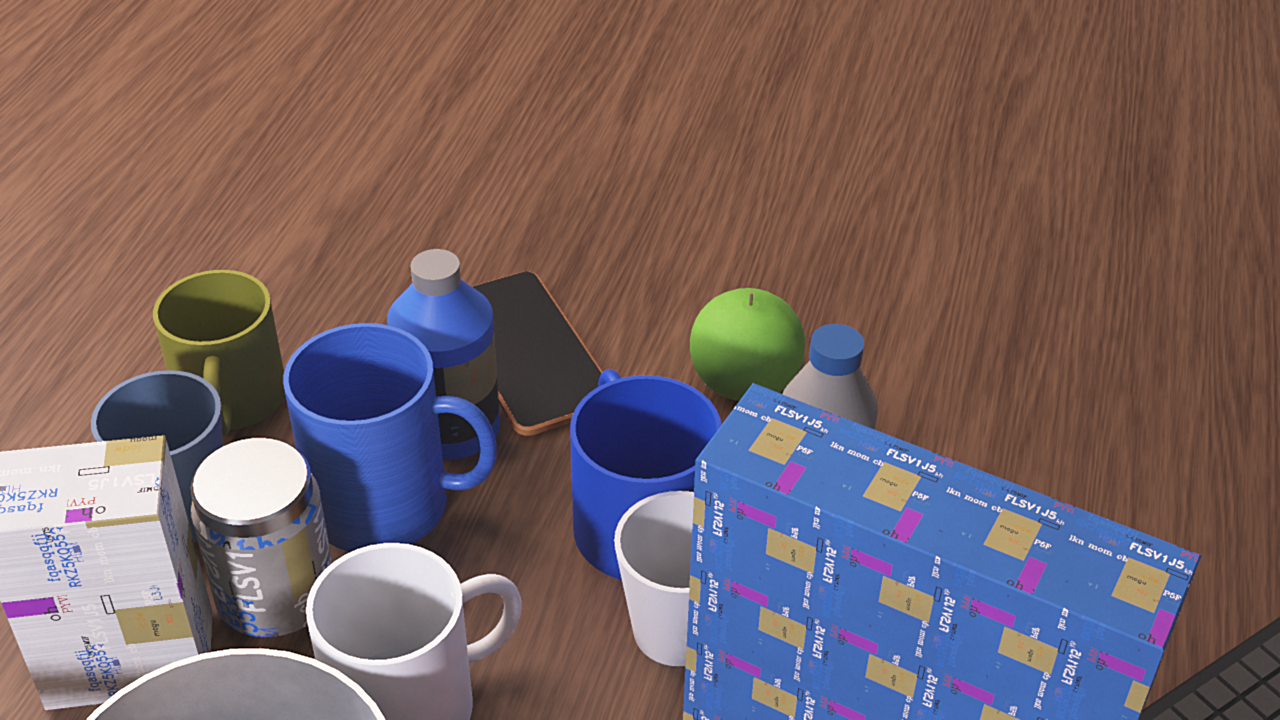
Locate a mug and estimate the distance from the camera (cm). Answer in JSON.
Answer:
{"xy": [400, 621], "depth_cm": 92.7}

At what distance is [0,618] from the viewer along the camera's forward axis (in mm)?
963

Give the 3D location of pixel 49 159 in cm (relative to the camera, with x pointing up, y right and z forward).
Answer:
(16.3, -48.0, 130.7)

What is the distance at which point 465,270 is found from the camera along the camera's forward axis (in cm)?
120.8

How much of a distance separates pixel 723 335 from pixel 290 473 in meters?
0.31

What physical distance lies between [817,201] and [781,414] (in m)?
0.59

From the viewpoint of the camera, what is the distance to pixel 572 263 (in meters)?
1.22

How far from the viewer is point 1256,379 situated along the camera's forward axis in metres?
1.13

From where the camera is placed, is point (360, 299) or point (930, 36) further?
point (930, 36)

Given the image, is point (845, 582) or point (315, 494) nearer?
point (845, 582)

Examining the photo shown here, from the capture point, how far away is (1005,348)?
1150mm

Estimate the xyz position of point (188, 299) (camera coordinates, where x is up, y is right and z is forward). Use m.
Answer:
(0.041, -0.305, 1.086)

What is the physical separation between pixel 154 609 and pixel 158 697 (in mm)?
59

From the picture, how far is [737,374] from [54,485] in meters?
0.44

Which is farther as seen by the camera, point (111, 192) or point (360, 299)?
point (111, 192)

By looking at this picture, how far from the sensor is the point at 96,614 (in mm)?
867

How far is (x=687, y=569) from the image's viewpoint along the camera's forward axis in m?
0.96

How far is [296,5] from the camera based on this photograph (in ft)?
4.88
